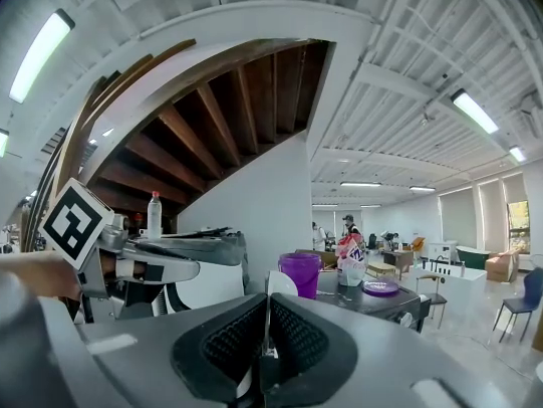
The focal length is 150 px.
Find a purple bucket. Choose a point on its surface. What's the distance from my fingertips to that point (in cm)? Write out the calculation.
Where the fingertips would meet: at (262, 290), depth ≈ 10.7 cm
Purple bucket: at (301, 267), depth ≈ 51.4 cm
Forward = object depth - fingertip depth = 51.4 - 10.7 = 40.7 cm
Right of the fingertips ≈ 11.3 cm
Down from the fingertips ≈ 12.0 cm
Straight-line distance = √(forward² + right² + down²) = √(40.7² + 11.3² + 12.0²) = 43.9 cm
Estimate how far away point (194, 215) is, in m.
1.78
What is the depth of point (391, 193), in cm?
393.9
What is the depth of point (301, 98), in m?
1.39
